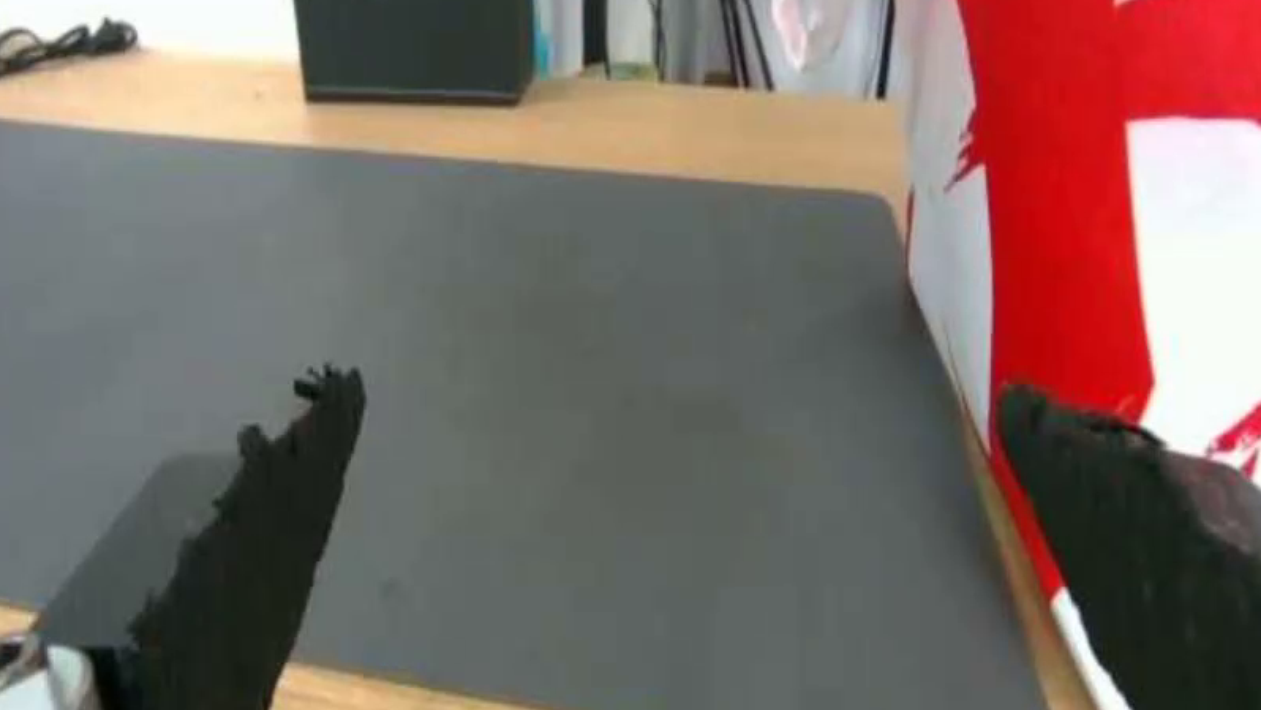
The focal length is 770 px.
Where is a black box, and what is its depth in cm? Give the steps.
Location: (397, 22)
Edges: (297, 24), (531, 24)
Apparent span = 531 − 297 = 234 px
Physical span ≈ 21.1 cm
Depth = focal length × physical span ÷ apparent span = 770 × 21.1 ÷ 234 = 69.4 cm
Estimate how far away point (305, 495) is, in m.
0.107
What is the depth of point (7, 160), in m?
0.569
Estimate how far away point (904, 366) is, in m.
0.383
